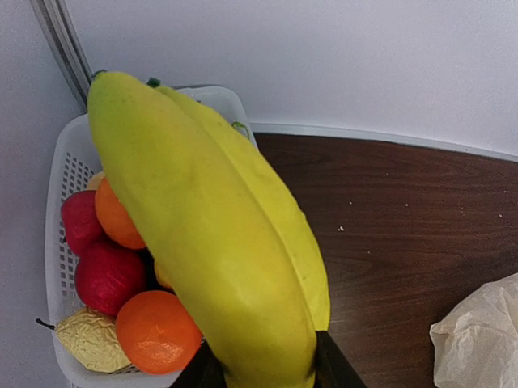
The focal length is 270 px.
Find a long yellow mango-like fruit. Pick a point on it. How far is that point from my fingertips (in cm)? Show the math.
Where the fingertips would meet: pixel (269, 343), depth ≈ 9.3 cm
Long yellow mango-like fruit: pixel (216, 246), depth ≈ 6.0 cm
Forward = object depth − fingertip depth = 6.0 − 9.3 = -3.3 cm
Right of the fingertips ≈ -1.2 cm
Down from the fingertips ≈ -4.3 cm
Distance = √(forward² + right² + down²) = √((-3.3)² + (-1.2)² + (-4.3)²) = 5.6 cm
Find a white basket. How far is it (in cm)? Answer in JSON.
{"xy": [76, 162], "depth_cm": 31.9}
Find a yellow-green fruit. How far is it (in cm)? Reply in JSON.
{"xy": [87, 335], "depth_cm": 18.9}
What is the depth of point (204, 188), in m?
0.061
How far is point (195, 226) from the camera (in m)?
0.060
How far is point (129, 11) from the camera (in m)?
0.262
